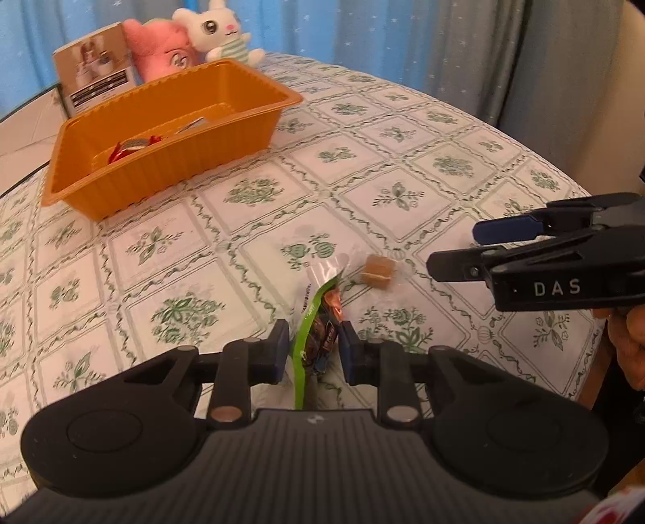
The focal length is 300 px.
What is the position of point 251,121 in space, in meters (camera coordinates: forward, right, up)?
(0.269, -0.062, 0.130)

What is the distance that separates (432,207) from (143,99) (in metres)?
0.396

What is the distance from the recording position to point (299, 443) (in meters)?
0.052

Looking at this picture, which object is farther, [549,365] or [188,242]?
[188,242]

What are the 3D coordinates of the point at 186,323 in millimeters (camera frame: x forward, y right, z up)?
(188, -87, -47)

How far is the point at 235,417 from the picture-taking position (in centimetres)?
5.9

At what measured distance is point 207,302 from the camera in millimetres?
199

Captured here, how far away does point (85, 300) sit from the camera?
7.67 inches

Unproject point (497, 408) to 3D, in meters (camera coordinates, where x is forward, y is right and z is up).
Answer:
(0.055, 0.043, -0.036)

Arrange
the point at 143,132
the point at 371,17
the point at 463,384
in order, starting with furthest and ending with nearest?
1. the point at 371,17
2. the point at 143,132
3. the point at 463,384

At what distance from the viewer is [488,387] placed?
6.4cm

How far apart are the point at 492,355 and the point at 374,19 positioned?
0.944m

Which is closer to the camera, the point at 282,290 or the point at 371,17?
the point at 282,290

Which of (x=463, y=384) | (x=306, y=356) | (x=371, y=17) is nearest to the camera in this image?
(x=463, y=384)

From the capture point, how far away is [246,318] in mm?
192

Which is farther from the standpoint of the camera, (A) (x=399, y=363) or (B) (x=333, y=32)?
(B) (x=333, y=32)

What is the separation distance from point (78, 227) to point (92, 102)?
299 mm

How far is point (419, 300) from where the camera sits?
0.198 metres

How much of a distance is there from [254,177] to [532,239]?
253 mm

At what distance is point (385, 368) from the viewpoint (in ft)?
0.271

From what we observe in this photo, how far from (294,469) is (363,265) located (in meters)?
0.180

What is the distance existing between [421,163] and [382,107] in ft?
0.511

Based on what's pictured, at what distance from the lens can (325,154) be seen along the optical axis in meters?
0.313
